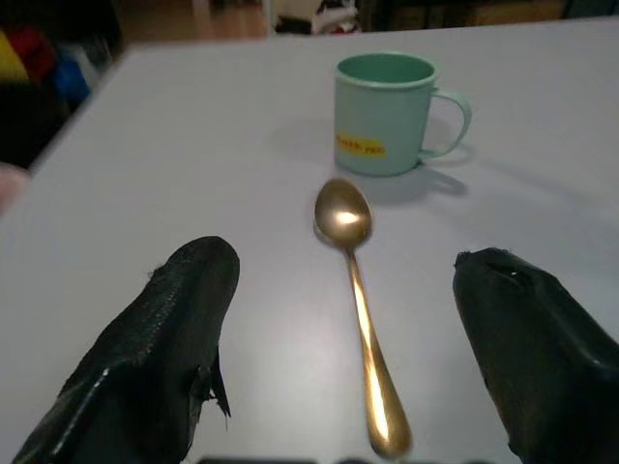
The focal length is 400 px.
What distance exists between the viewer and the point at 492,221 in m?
0.292

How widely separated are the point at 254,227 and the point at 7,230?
19.4 centimetres

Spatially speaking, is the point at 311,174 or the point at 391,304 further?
the point at 311,174

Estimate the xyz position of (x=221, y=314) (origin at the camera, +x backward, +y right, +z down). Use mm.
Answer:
(-91, -21, 19)

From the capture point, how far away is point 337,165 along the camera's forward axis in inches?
13.91

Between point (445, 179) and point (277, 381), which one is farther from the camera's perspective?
point (445, 179)

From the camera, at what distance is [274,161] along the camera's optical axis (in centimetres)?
36.1

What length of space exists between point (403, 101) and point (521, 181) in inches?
4.84

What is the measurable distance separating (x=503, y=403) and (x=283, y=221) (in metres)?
0.230

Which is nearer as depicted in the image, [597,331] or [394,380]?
[597,331]

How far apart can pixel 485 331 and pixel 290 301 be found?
0.544ft

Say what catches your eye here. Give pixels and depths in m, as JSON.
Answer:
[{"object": "spoon", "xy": [362, 309], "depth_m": 0.232}]

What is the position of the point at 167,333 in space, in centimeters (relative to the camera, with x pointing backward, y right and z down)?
(-6.3, -2.3, 1.6)

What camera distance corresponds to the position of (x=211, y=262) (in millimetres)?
85

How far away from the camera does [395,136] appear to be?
31.3 centimetres

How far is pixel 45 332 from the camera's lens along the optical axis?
234mm

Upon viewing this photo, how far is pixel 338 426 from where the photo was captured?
0.187 meters

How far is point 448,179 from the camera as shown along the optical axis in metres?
0.334
